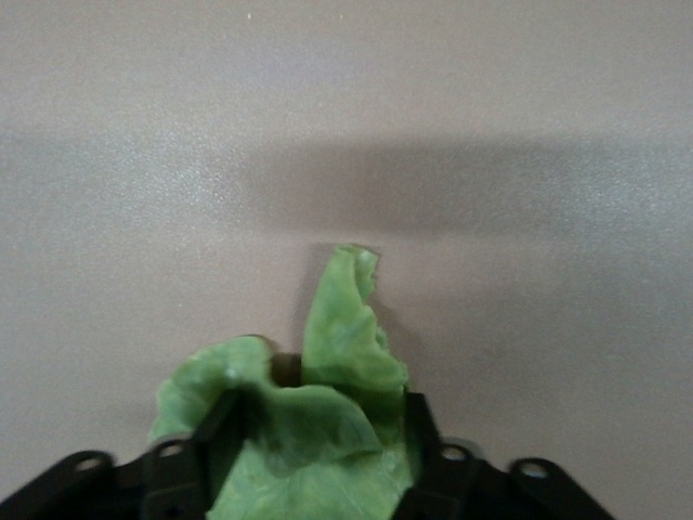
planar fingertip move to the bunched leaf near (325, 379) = 0.002 m right, 0.026 m up
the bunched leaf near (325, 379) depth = 0.140 m
